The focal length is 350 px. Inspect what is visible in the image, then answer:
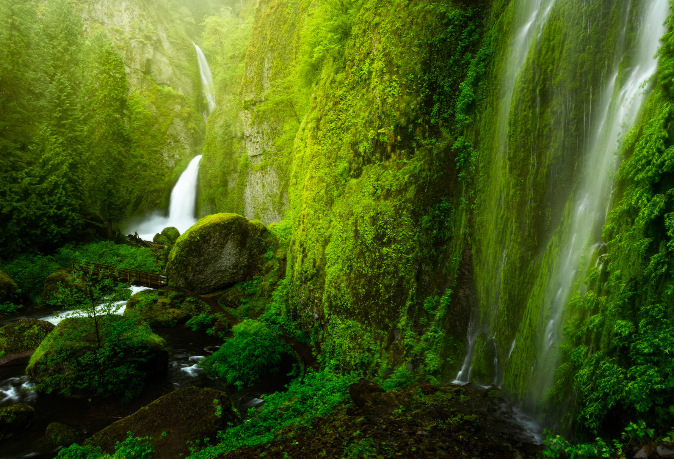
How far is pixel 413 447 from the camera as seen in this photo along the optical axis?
4484mm

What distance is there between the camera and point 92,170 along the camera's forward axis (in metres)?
21.8

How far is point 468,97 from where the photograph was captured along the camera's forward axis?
22.7ft

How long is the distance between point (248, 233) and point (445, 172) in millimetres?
10441

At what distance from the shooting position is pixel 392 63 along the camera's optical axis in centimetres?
819

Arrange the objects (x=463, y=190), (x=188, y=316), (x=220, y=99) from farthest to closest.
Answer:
(x=220, y=99) → (x=188, y=316) → (x=463, y=190)

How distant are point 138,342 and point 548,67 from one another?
1066 centimetres

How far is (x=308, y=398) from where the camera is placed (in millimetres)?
7362

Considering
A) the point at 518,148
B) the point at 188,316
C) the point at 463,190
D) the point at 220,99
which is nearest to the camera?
the point at 518,148

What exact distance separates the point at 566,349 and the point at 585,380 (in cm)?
57

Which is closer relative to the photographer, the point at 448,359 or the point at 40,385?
the point at 448,359

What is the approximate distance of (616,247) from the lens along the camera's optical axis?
388 cm

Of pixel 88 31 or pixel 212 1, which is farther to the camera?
pixel 212 1

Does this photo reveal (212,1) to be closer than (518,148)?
No

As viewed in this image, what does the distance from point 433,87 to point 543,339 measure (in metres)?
5.42

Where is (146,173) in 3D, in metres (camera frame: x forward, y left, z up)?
(29.16, 15.55, 4.57)

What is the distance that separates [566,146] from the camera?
5.10m

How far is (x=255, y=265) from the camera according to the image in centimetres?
1545

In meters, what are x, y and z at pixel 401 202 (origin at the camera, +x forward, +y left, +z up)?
(7.67, -1.45, 0.60)

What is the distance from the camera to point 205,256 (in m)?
14.9

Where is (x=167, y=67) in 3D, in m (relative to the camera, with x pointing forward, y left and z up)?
(35.32, 16.62, 15.94)

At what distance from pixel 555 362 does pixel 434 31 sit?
6778 millimetres

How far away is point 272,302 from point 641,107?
39.1ft
